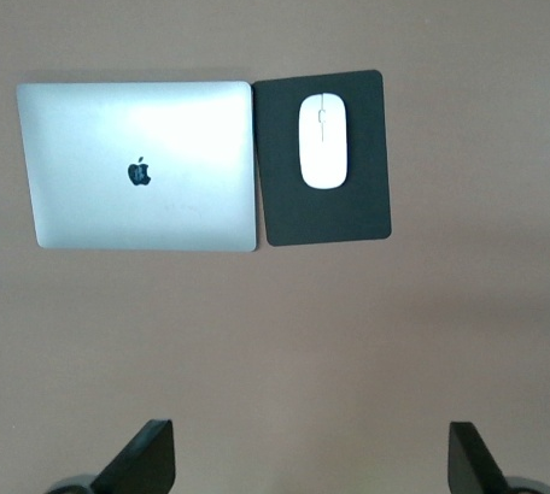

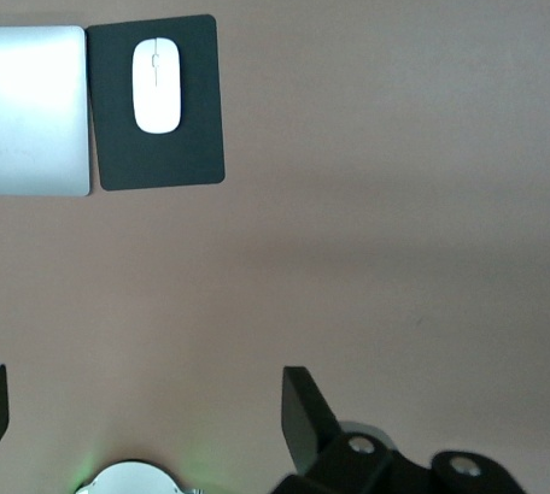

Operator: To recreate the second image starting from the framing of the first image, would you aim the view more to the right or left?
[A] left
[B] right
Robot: [B] right
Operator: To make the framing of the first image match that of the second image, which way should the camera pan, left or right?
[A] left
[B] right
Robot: [B] right
